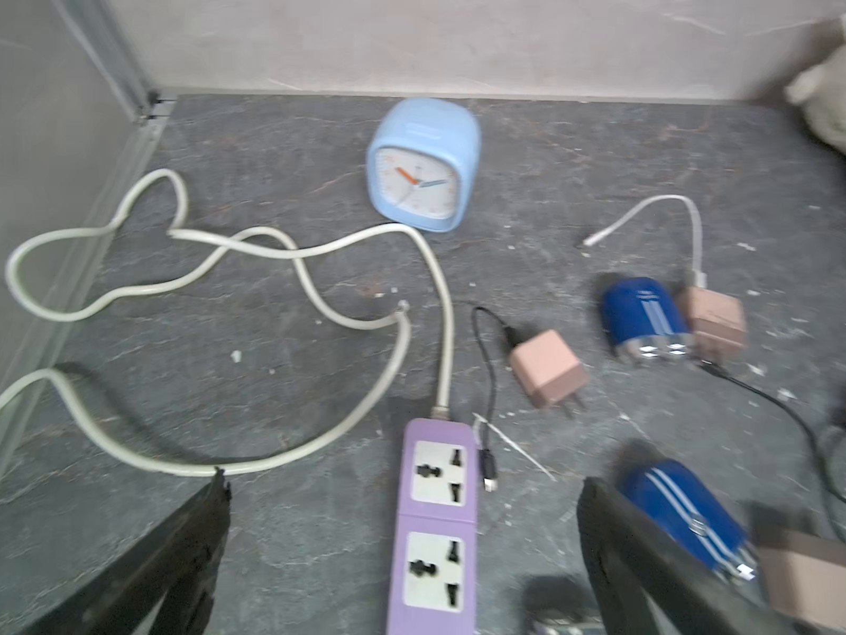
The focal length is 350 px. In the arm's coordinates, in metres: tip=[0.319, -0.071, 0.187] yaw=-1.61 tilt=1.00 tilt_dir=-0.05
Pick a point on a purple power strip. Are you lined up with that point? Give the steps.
Purple power strip: pixel (438, 527)
Going straight down, the gripper lands at: (399, 515)
Offset right in the image ≈ 0.024 m
Offset up in the image ≈ -0.006 m
Image right, in the arm's axes = (cos(yaw), sin(yaw)) = (cos(-1.61), sin(-1.61)) = (-0.039, -0.999)
Image up, in the arm's axes = (-sin(yaw), cos(yaw)) = (0.999, -0.039)
Move = offset right × image right + offset up × image up = 0.024 × (-0.039, -0.999) + (-0.006) × (0.999, -0.039) = (-0.007, -0.024) m
New position = tip + move = (0.319, -0.071) + (-0.007, -0.024) = (0.312, -0.095) m
Distance to move = √((-0.007)² + (-0.024)²) = 0.025 m
Lined up (within 0.02 m)? 0.025 ≥ 0.02, so no
